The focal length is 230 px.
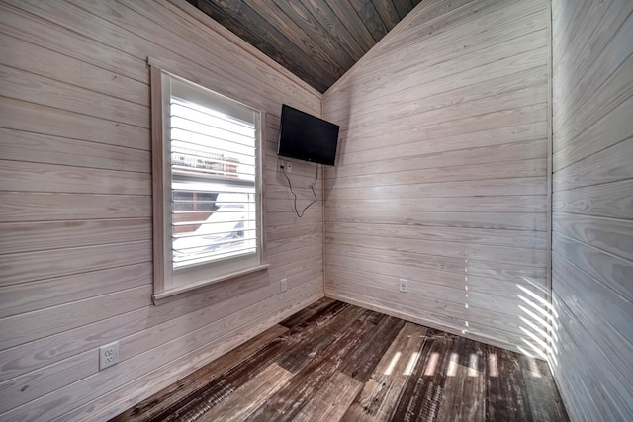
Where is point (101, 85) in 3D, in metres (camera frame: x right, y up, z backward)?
(-1.16, 0.68, -1.22)

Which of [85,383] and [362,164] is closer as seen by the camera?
[85,383]

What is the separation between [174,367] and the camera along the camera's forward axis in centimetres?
151

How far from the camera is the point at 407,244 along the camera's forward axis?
7.29 feet

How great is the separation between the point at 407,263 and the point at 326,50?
7.48ft

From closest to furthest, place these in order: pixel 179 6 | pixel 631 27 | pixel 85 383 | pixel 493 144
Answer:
pixel 631 27 → pixel 85 383 → pixel 179 6 → pixel 493 144

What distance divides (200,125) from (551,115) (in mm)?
2502

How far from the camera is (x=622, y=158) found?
0.81 meters

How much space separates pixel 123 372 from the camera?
1.29 metres

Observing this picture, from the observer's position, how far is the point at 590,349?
1008mm

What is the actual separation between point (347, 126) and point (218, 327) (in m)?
2.35

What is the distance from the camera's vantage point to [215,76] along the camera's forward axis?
1719 mm

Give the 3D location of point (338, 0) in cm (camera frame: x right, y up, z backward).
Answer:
(19, 177, -189)

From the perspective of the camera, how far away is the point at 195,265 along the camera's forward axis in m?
1.60

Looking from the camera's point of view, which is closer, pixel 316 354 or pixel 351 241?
pixel 316 354

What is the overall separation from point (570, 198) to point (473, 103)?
3.35 feet

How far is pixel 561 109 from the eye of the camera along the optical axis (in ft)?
4.76

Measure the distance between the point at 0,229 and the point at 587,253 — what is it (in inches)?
104

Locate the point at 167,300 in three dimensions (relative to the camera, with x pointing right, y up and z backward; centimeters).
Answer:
(-97, -59, -147)

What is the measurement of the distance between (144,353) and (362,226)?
2.05 m

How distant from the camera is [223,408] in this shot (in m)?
1.29

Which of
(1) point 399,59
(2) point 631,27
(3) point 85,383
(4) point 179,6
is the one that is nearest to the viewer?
(2) point 631,27
